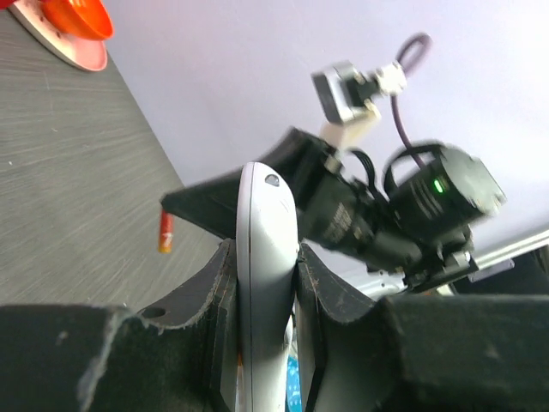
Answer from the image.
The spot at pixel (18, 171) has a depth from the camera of 33.5 centimeters.
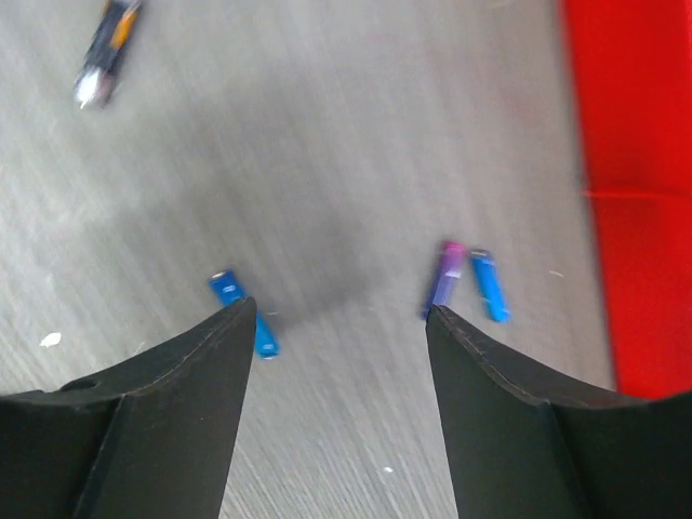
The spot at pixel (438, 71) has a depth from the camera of 20.3 centimeters.
